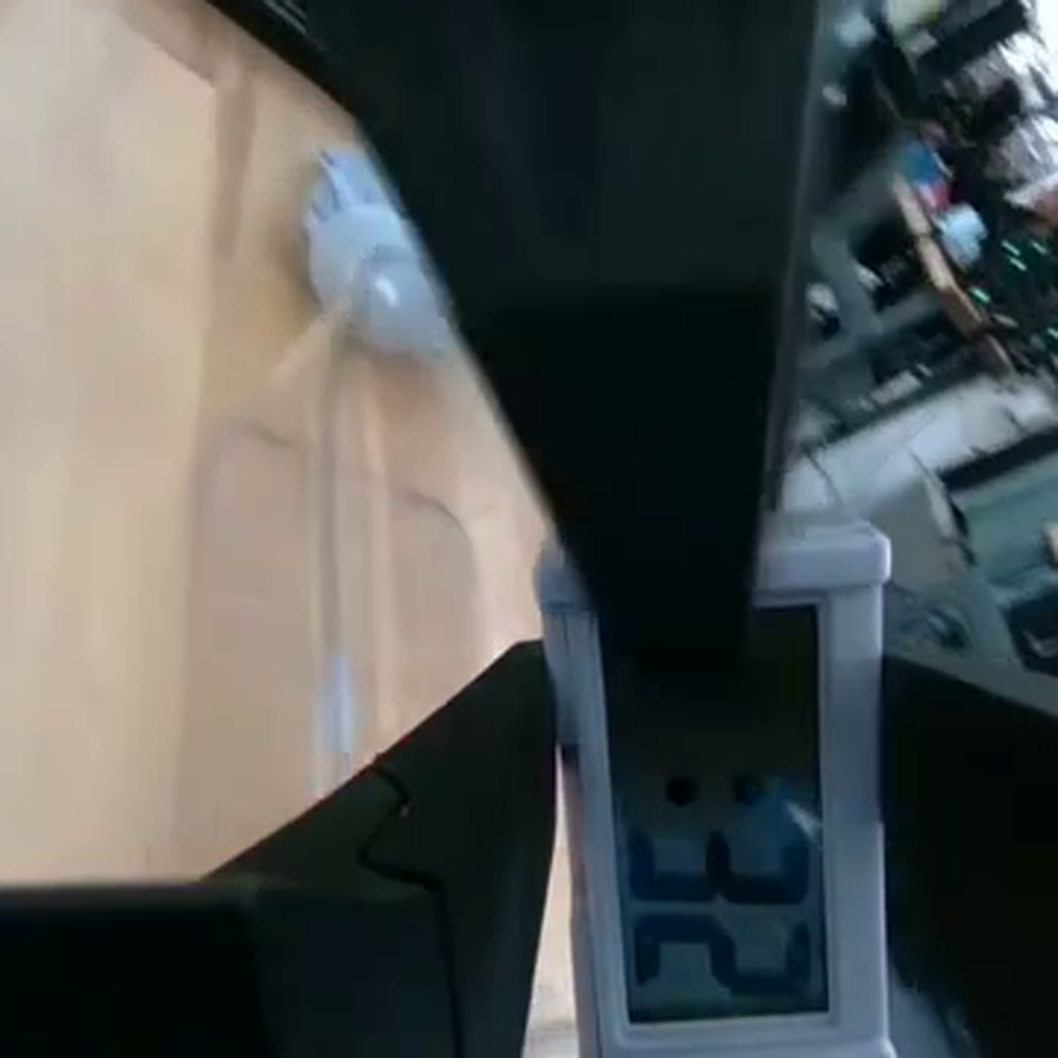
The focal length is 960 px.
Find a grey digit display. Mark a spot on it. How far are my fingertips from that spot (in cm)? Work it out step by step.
Where the fingertips would meet: pixel (723, 690), depth ≈ 10.9 cm
Grey digit display: pixel (715, 765), depth ≈ 9.6 cm
Forward = object depth - fingertip depth = 9.6 - 10.9 = -1.3 cm
Right of the fingertips ≈ -0.2 cm
Down from the fingertips ≈ 0.6 cm
Total distance = √(forward² + right² + down²) = √((-1.3)² + (-0.2)² + 0.6²) = 1.4 cm
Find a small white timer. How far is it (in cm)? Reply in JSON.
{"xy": [730, 956], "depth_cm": 10.0}
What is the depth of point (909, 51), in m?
3.817
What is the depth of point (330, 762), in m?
0.354
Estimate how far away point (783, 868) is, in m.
0.098
